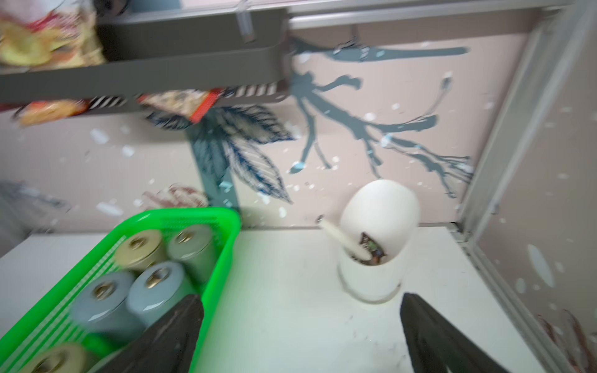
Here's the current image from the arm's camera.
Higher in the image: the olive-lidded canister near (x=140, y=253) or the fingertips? The olive-lidded canister near (x=140, y=253) is higher in the image.
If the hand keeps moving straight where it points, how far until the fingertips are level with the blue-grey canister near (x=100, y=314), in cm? 12.8 cm.
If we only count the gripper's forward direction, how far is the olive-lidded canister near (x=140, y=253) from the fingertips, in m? 0.224 m ahead.
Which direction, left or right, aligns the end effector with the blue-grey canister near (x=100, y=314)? Looks like left.
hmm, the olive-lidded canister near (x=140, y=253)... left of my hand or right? The answer is left.
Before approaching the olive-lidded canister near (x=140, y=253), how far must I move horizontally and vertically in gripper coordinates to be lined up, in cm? Go 29.3 cm left and 18.7 cm down.
